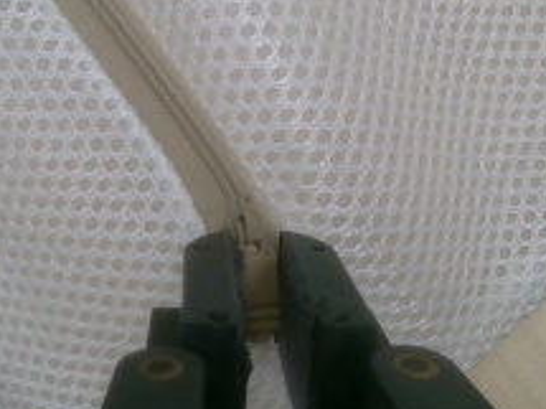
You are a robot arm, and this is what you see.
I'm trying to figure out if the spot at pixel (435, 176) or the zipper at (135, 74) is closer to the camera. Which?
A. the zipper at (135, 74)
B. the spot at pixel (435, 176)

A

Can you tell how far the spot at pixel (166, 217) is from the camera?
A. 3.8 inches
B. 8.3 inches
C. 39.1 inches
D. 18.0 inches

A

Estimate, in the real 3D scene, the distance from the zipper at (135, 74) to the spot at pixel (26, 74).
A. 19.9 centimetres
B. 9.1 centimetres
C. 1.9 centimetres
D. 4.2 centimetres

C

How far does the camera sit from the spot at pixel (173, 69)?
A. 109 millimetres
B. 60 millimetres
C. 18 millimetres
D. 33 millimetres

A

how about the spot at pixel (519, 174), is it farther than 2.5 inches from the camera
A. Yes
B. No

A

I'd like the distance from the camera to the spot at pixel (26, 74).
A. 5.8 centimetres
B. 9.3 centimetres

B

